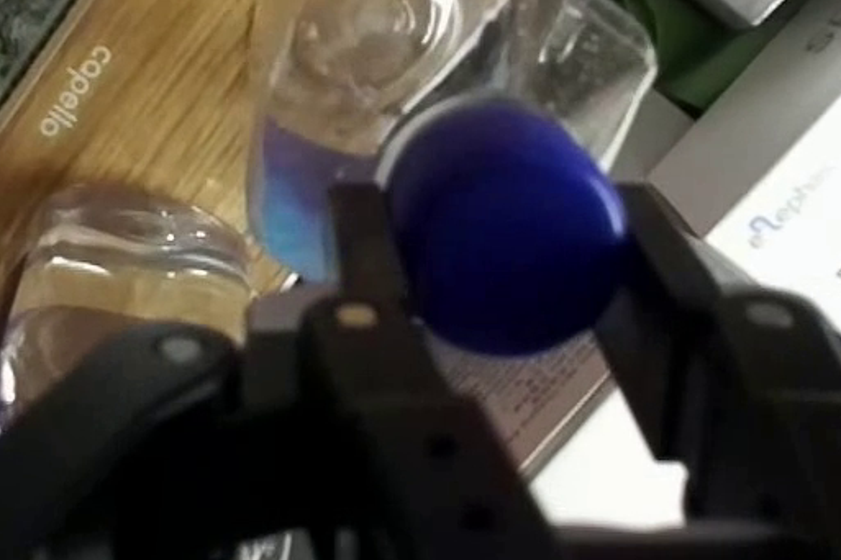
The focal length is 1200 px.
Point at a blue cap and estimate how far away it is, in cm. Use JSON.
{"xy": [505, 197], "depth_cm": 15.3}
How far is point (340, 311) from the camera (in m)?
0.13
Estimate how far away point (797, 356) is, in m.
0.12
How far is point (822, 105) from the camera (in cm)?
29.2
